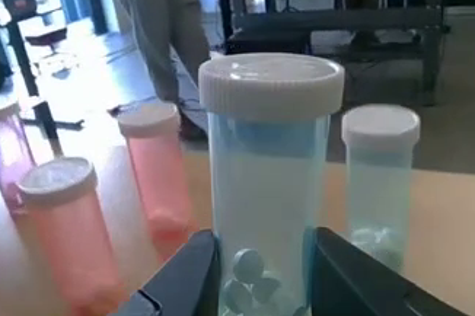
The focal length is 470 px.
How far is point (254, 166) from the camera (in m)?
0.092
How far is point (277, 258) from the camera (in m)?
0.099
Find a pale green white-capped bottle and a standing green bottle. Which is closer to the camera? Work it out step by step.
Pale green white-capped bottle: at (270, 198), depth ≈ 9.4 cm
Standing green bottle: at (382, 190), depth ≈ 17.2 cm
Depths: 9.4 < 17.2
Answer: pale green white-capped bottle
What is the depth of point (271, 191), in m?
0.094
